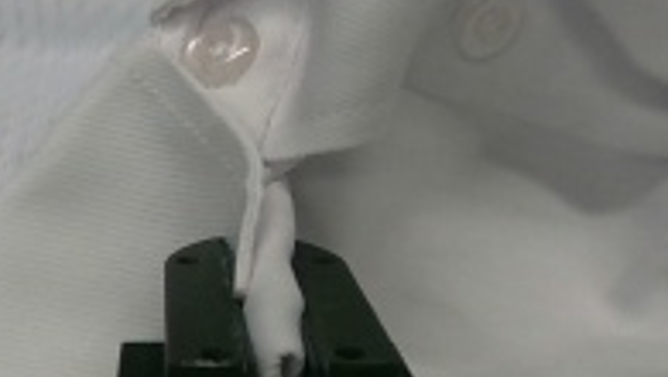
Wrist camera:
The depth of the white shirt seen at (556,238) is 0.181m.
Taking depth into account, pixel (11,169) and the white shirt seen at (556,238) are 0.125m apart.
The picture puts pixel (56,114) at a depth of 0.176m.
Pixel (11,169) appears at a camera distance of 0.163m.
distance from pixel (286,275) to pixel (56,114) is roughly 0.101m
